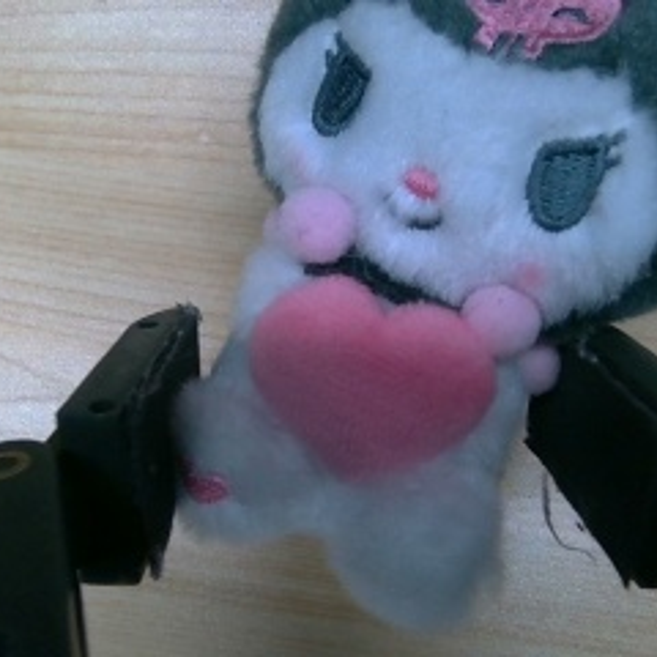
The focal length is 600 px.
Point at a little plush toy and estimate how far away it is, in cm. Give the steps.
Position in the image: (513, 143)
Opposite edges: (264, 62), (616, 318)
Size in pixels = sqrt((616 - 264)^2 + (318 - 62)^2) = 435 px
True size ≈ 5.9 cm
Distance = focal length * true size / size in pixels = 600 * 5.9 / 435 = 8.1 cm
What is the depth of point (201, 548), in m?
0.13
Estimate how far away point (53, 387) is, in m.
0.13
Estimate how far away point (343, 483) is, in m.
0.07
